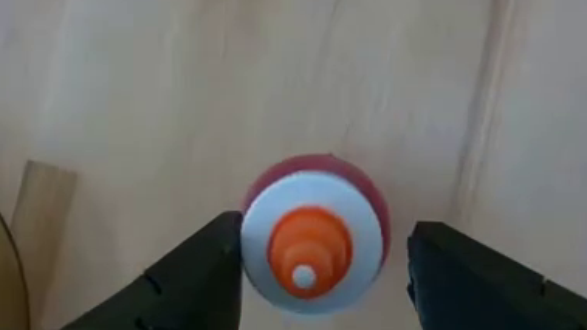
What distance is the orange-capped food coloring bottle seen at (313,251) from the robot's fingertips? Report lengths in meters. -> 0.018 meters
